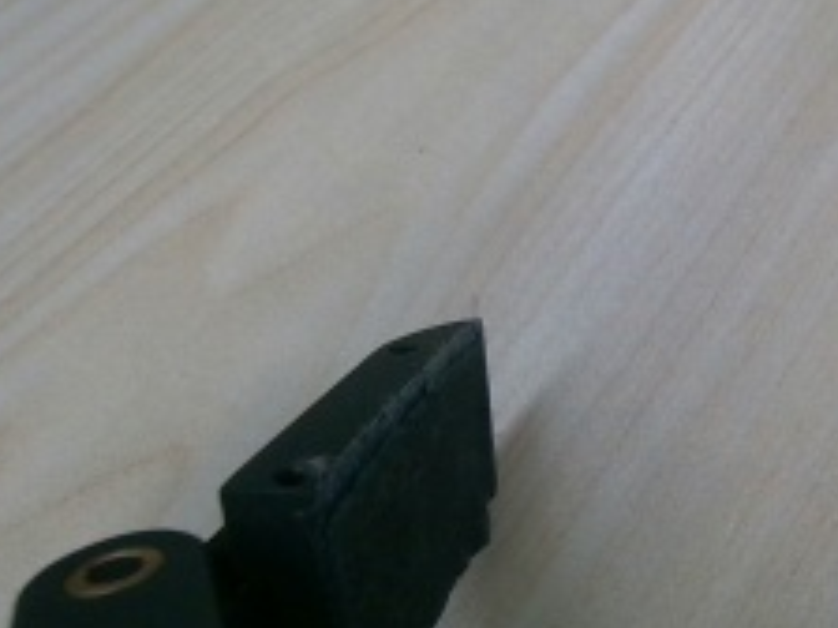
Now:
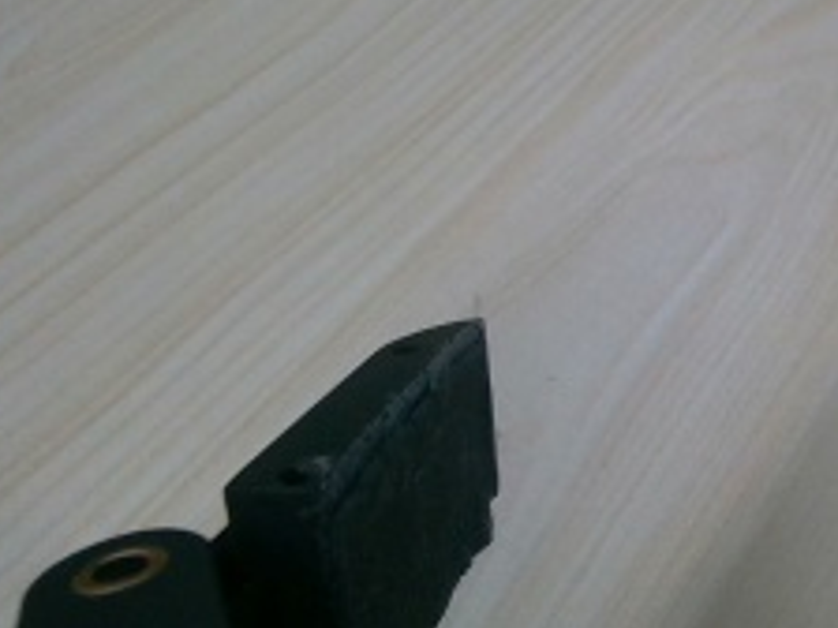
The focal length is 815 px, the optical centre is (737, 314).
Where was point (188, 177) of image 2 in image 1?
out of view
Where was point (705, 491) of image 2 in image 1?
[654, 302]
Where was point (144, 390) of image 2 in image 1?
out of view
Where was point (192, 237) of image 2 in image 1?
out of view
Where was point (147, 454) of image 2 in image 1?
out of view
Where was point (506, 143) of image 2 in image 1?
out of view
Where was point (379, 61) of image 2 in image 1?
out of view
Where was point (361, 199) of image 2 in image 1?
out of view
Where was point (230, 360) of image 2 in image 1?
out of view
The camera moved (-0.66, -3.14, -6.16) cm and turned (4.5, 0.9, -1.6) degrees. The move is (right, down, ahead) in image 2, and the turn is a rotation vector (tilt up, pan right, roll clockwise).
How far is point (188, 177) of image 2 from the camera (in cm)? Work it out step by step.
In image 1: out of view, so can't triangulate
Depth by eye ≈ 20.8 cm
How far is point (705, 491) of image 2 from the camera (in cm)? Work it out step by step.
In image 1: (654, 302)
Lens distortion: small
Without the rotation = (654, 302) rotated by (-4.5, -0.9, 1.6) degrees = (640, 364)
Parallax in y = 364 - 491 = -127 px
Pixels from centre = 364 - 314 = 50 px
Depth = (focal length × move down - pixels from centre × move ahead) / parallax = (815 × (-3.14) - 50 × (-6.16)) / (-127) = (-2559.1 - (-308)) / (-127) = -2251.1 / (-127) = 17.7 cm
